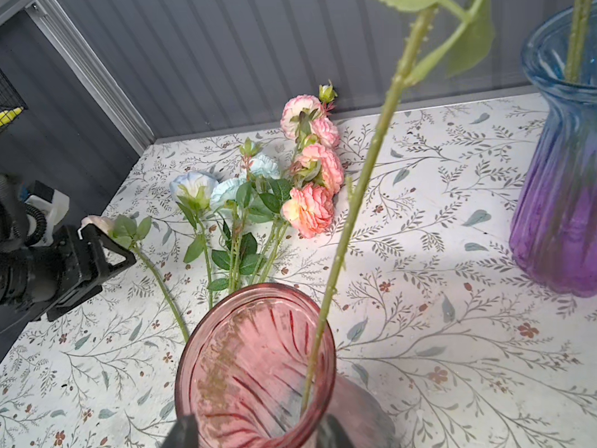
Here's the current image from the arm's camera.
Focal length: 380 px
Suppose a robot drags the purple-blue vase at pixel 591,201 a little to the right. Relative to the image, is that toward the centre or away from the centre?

Away from the centre

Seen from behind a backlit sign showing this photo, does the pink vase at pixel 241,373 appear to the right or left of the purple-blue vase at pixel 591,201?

Right

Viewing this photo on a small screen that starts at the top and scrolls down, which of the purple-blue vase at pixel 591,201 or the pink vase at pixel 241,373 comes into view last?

The pink vase

